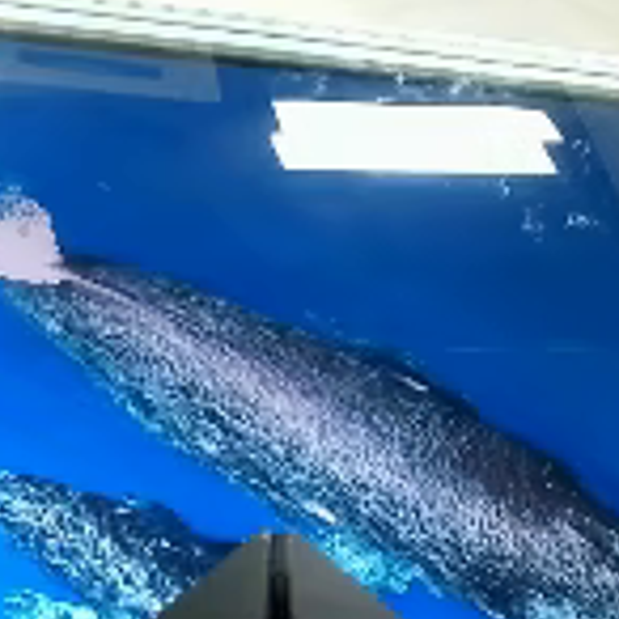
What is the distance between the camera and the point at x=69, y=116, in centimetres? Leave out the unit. 73.4
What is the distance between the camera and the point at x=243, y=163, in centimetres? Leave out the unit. 76.7
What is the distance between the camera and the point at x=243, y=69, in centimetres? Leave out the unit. 82.0
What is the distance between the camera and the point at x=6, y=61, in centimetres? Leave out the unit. 74.1
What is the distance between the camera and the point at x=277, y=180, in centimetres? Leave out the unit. 77.0
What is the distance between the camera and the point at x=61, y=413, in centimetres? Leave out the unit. 61.0
